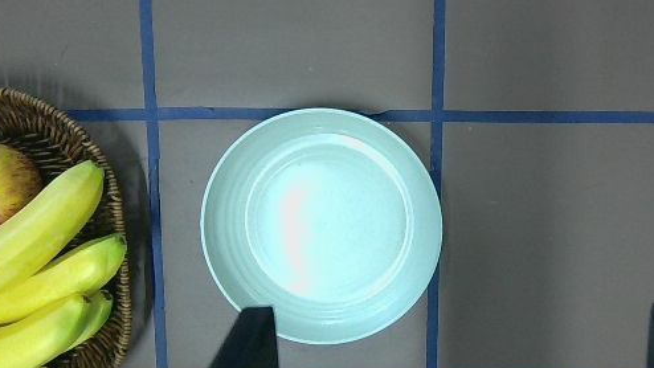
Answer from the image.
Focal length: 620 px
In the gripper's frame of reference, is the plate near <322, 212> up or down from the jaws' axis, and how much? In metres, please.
down: 0.073 m
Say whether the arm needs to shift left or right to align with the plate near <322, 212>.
left
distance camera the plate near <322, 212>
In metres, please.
0.522 m
